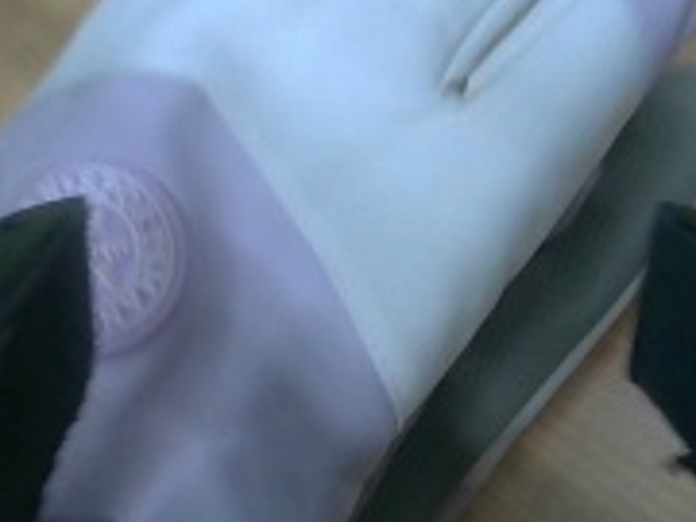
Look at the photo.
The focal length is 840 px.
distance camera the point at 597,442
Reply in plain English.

168 mm from the camera.

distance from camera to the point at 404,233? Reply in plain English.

The camera is 121 mm from the point at 404,233.

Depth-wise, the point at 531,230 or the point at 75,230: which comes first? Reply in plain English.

The point at 75,230, by the look of it.

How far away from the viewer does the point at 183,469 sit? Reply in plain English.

Roughly 114 mm from the viewpoint.

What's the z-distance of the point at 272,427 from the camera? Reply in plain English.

Around 115 mm.

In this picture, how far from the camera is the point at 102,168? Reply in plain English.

Roughly 122 mm.

